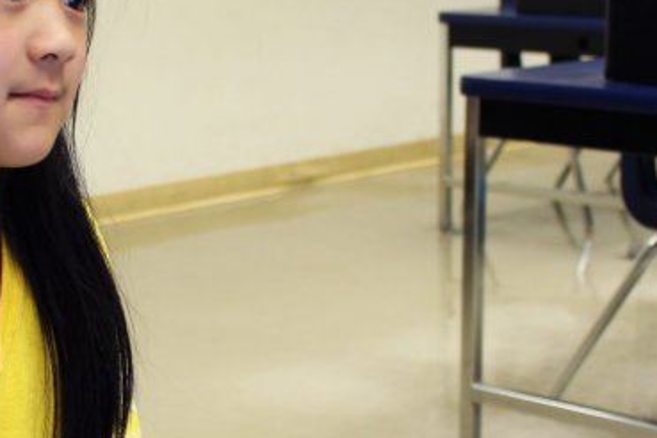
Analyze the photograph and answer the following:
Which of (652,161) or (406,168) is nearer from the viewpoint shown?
(652,161)

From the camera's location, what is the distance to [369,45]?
6075 millimetres

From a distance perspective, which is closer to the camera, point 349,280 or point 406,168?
point 349,280

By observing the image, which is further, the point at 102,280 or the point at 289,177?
the point at 289,177

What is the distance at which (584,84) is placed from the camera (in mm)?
2971

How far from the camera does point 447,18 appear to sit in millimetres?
4797

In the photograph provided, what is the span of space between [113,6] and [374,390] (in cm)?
193

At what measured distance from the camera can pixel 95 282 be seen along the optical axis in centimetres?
120

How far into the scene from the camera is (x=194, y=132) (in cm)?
546

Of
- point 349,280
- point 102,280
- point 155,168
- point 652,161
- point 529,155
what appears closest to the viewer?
point 102,280

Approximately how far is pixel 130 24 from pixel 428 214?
107 cm

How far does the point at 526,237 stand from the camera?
5108mm

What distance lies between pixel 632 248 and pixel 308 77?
1395mm

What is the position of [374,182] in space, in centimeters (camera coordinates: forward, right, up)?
(595, 15, 12)

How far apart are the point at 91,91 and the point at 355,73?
4.27ft

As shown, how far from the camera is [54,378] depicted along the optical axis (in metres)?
1.15

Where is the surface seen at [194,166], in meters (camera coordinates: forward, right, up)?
(5.48, -0.42, 0.16)

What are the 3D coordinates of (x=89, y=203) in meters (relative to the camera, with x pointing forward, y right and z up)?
(1.28, -0.17, 0.01)

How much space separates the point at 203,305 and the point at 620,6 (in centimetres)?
162

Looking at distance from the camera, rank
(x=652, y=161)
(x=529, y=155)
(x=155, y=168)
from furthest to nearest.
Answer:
(x=529, y=155) > (x=155, y=168) > (x=652, y=161)

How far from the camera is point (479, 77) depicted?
3.09 meters

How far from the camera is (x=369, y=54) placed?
609cm

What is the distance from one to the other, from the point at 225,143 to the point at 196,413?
2.24 metres
